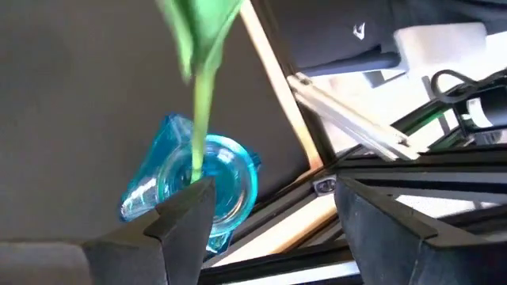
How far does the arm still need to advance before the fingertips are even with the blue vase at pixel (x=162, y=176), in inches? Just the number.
1.0
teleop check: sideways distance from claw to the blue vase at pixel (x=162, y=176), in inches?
left: 2.3
